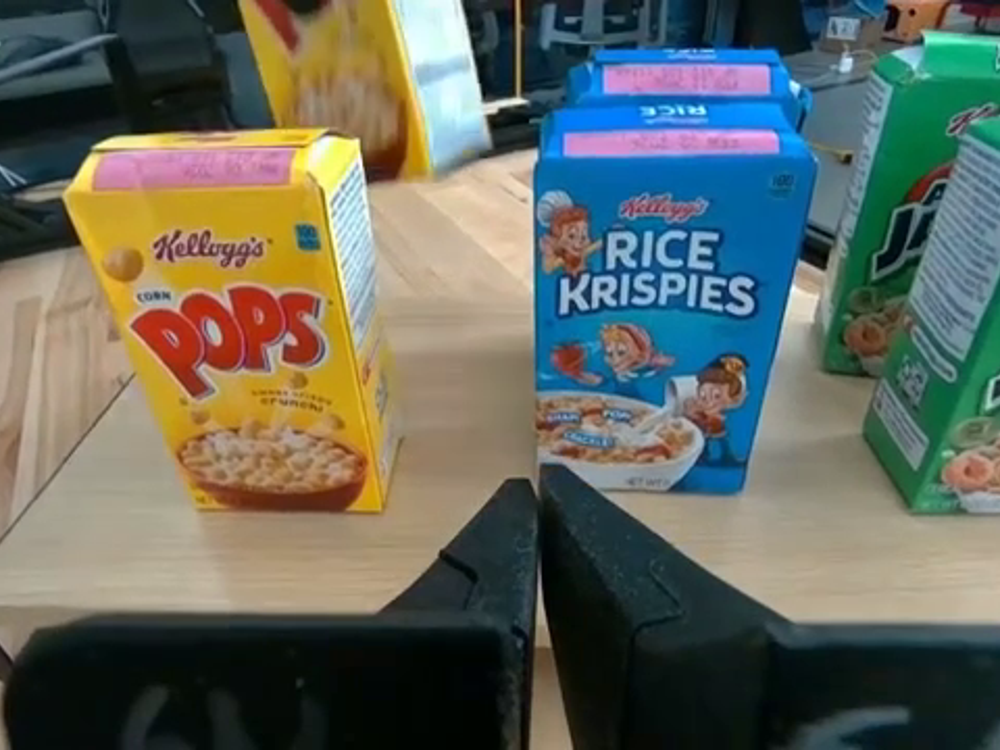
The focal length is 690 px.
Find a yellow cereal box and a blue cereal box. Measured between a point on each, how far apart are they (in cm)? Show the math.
Yellow cereal box: at (219, 215), depth ≈ 17.7 cm
Blue cereal box: at (673, 190), depth ≈ 17.4 cm
Gap in the image plane ≈ 11.7 cm
Depth gap = 17.7 - 17.4 = 0.3 cm
Straight-line distance = √(gap in the image plane² + depth gap²) = √(11.7² + 0.3²) = 11.7 cm
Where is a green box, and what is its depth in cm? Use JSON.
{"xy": [996, 419], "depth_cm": 20.5}
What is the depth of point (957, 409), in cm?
20.5
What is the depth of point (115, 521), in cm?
24.0
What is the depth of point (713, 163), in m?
0.169
